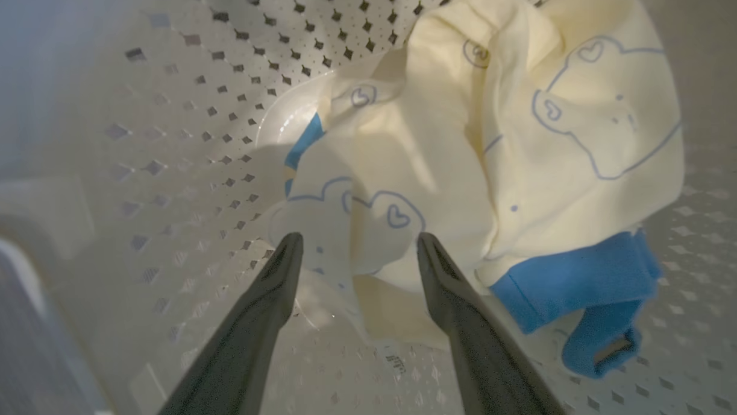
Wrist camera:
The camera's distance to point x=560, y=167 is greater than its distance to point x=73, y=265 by 2.5 cm.
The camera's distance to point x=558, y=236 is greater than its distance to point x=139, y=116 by 2.7 cm.
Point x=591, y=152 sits 13.2 cm from the camera.
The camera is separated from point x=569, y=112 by 13.5 cm.
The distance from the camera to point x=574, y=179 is 13.4 cm.
